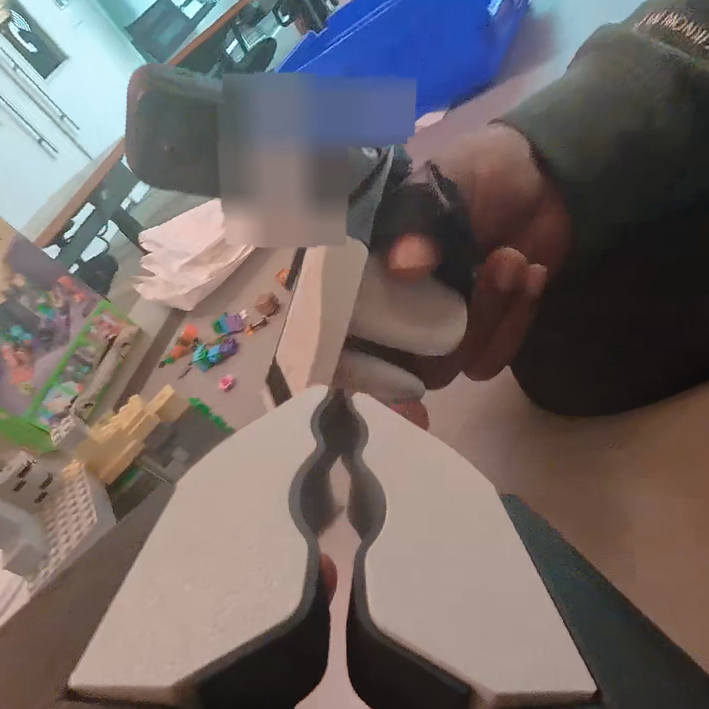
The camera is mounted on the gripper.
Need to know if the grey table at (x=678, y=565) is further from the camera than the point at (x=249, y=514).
yes
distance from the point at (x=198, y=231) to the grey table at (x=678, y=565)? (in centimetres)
Around 67.2 cm, point to point.
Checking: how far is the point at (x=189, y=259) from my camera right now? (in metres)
That's 0.651 m.
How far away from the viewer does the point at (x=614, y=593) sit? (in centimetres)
7.3 cm.
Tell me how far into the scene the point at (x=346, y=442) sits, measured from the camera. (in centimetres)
It's 11.9 cm away.
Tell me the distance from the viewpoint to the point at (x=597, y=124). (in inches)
Maybe 9.7 in.
